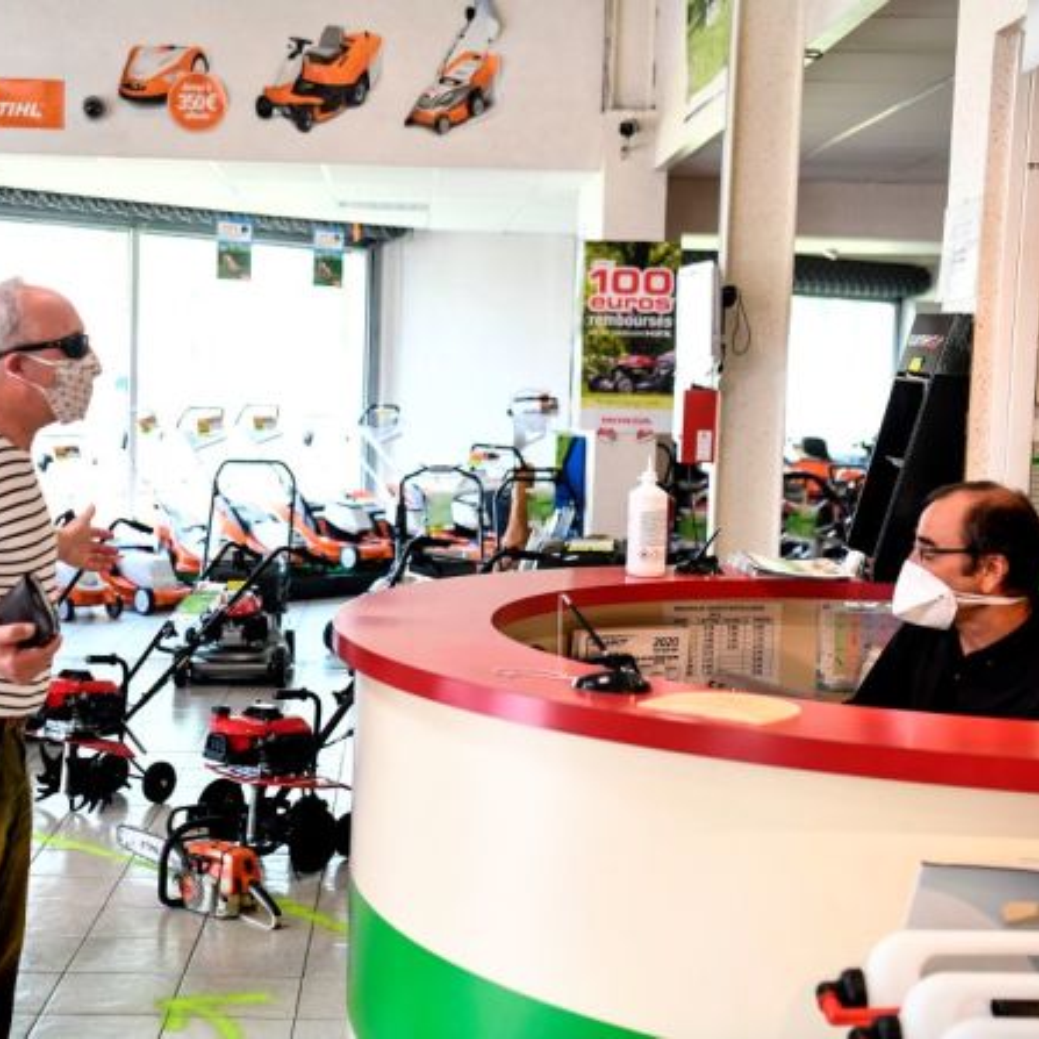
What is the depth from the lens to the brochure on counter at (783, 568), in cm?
419.5
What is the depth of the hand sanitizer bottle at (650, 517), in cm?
405.9
